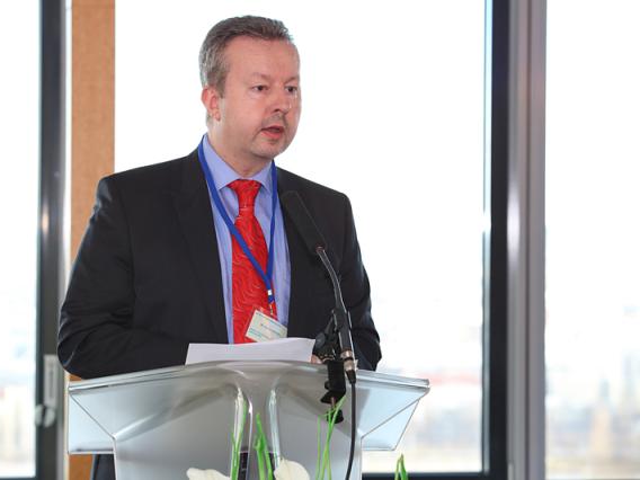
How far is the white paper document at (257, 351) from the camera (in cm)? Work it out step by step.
Opposite edges: (187, 352), (312, 350)
True size across the line of sight ≈ 17.8 cm
Apparent size = sqrt((312 - 187)^2 + (352 - 350)^2) = 125 px
Focal length ≈ 2900 px
Depth = focal length * true size / apparent size = 2900 * 17.8 / 125 = 413.0 cm
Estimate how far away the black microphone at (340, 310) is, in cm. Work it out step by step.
Opposite edges: (289, 191), (355, 370)
True size across the line of sight ≈ 27.4 cm
Apparent size = sqrt((355 - 289)^2 + (370 - 191)^2) = 191 px
Depth = focal length * true size / apparent size = 2900 * 27.4 / 191 = 416.0 cm
